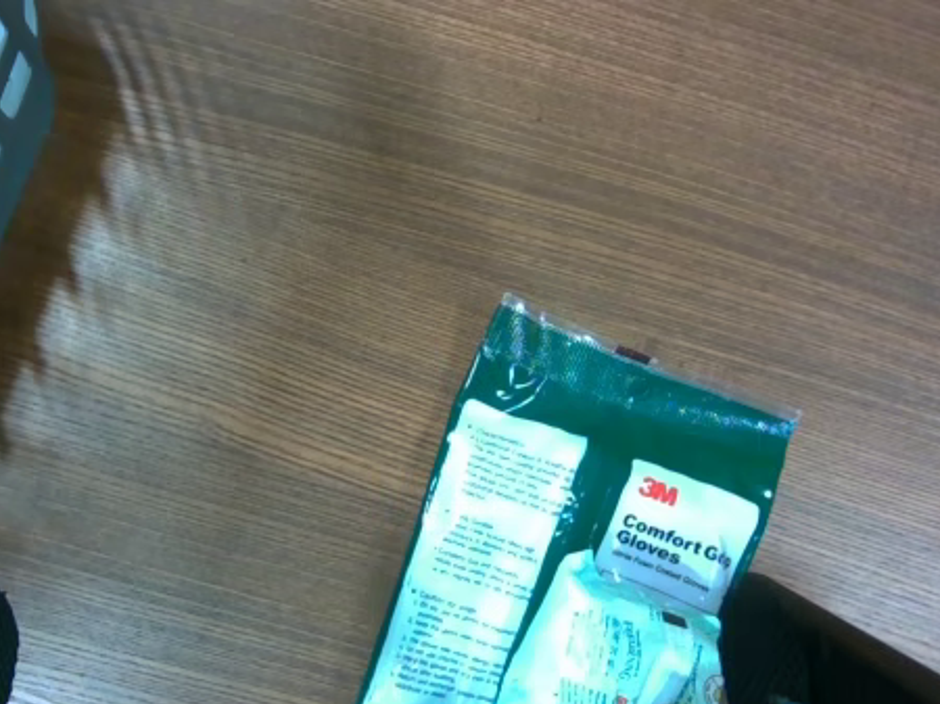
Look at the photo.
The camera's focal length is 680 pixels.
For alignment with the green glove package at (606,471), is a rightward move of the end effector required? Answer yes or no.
yes
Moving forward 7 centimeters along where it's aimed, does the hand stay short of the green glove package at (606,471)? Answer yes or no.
yes
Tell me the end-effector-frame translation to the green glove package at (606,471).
right: 9.5 centimeters, down: 8.1 centimeters, forward: 15.8 centimeters
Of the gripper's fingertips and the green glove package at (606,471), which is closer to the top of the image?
the green glove package at (606,471)
